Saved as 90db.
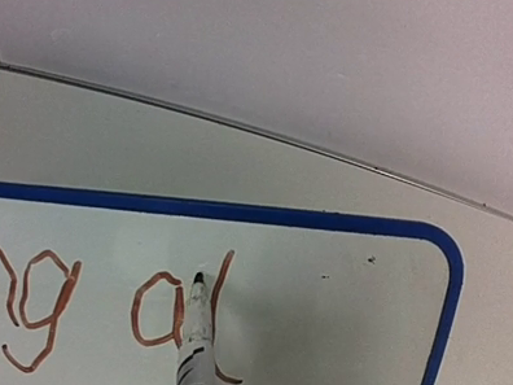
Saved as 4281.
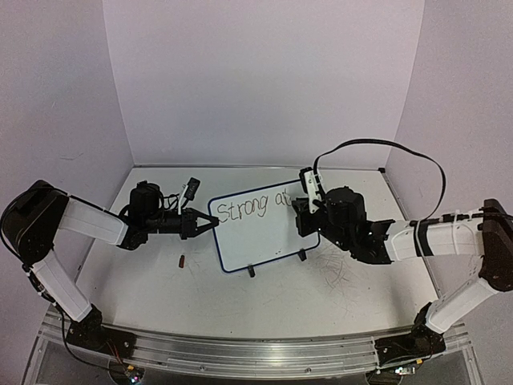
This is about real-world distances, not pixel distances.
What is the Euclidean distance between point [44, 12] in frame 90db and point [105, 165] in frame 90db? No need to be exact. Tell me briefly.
Roughly 343 mm.
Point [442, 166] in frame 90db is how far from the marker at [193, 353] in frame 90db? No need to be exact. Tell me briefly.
Approximately 504 mm.
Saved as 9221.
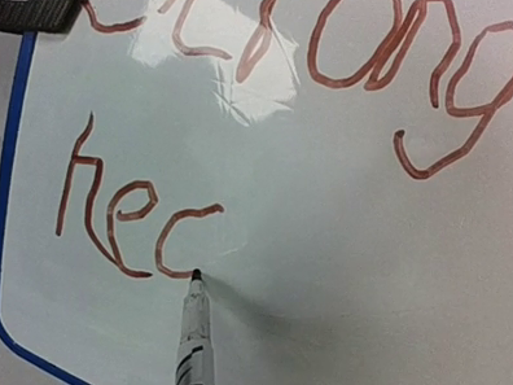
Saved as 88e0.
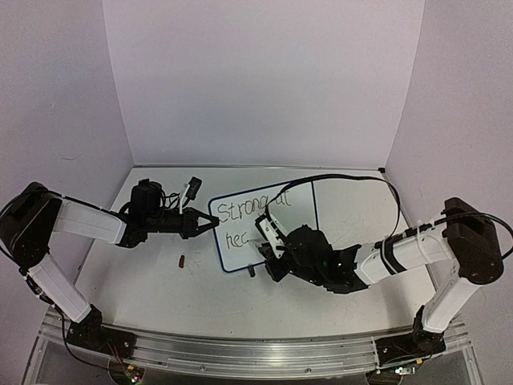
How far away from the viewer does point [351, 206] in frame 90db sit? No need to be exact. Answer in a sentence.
Its depth is about 479 mm.
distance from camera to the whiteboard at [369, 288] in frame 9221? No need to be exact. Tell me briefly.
Roughly 138 mm from the viewpoint.
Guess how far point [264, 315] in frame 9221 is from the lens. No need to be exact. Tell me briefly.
Somewhere near 146 mm.
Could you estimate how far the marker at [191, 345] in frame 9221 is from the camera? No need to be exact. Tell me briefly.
Looks like 111 mm.
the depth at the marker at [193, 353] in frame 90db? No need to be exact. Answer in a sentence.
I'd estimate 108 mm.
